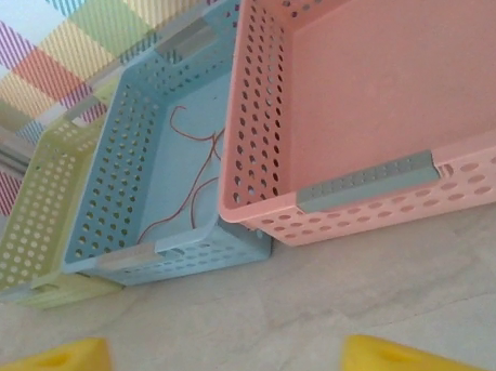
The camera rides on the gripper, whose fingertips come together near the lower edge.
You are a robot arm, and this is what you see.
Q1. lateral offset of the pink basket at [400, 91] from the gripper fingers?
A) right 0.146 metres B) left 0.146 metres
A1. A

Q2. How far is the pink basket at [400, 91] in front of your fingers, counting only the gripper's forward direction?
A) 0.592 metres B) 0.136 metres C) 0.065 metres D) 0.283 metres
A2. D

